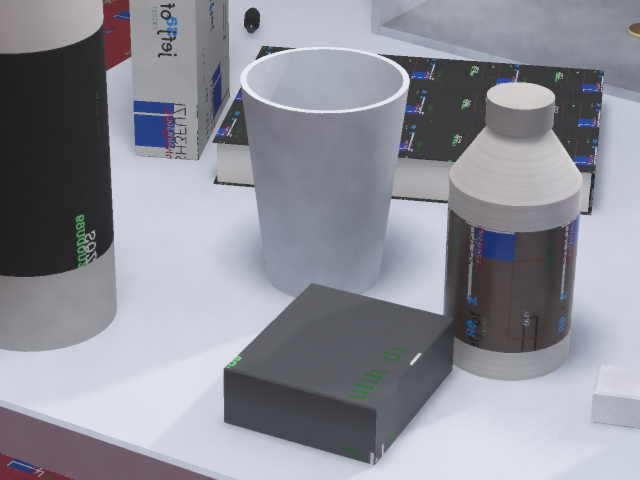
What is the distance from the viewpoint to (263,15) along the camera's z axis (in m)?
1.27

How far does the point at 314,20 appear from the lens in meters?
1.27

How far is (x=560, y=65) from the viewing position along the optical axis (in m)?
1.18

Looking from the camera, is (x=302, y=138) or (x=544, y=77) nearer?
(x=302, y=138)

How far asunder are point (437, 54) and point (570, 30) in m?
0.09

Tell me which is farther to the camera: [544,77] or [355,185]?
[544,77]

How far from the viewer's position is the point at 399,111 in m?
0.90

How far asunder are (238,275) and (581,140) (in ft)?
0.71

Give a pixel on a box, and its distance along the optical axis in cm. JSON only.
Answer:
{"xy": [339, 372], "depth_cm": 81.7}

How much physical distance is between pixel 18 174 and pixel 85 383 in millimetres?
100

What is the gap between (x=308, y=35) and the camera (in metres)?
1.24

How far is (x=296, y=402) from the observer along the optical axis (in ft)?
2.66

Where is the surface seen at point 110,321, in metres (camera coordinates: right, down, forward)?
(-0.101, 0.039, 0.909)

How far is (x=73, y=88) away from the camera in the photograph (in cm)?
83.5

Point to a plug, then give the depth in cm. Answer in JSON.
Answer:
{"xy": [252, 20], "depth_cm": 124.4}

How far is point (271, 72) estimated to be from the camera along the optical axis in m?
0.93

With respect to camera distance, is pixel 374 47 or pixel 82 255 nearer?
pixel 82 255

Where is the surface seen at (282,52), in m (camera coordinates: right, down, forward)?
(-0.019, -0.093, 0.935)

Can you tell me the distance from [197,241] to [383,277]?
0.337ft
